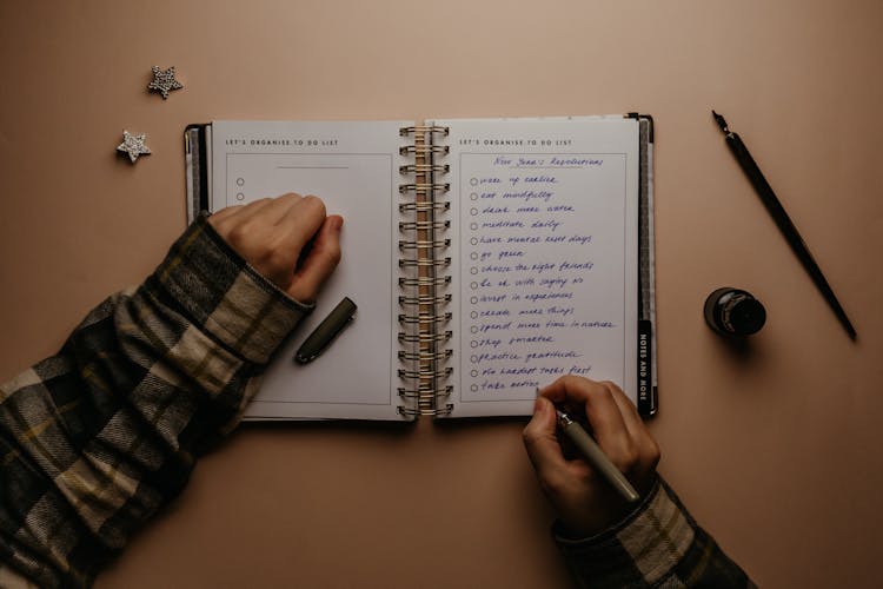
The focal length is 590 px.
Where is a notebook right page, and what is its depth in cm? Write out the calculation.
Pixel: (540, 256)
Edge pixels: (526, 414), (555, 119)
Apparent size = √((555 - 526)² + (414 - 119)²) = 296 px
True size ≈ 21.0 cm
Depth = focal length × true size / apparent size = 590 × 21.0 / 296 = 41.9 cm
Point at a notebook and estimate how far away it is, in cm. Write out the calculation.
Pixel: (457, 256)
Edge pixels: (192, 213), (651, 280)
Apparent size = √((651 - 192)² + (280 - 213)²) = 464 px
True size ≈ 32.8 cm
Depth = focal length × true size / apparent size = 590 × 32.8 / 464 = 41.7 cm
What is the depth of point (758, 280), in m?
0.43
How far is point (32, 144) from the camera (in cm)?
42.4
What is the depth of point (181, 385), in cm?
37.8
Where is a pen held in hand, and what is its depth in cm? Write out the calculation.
Pixel: (596, 456)
Edge pixels: (555, 409), (635, 501)
Apparent size = √((635 - 555)² + (501 - 409)²) = 122 px
True size ≈ 7.6 cm
Depth = focal length × true size / apparent size = 590 × 7.6 / 122 = 36.8 cm
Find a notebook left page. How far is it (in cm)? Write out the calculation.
Pixel: (358, 272)
Edge pixels: (306, 121), (353, 418)
Apparent size = √((353 - 306)² + (418 - 121)²) = 301 px
True size ≈ 21.1 cm
Depth = focal length × true size / apparent size = 590 × 21.1 / 301 = 41.4 cm
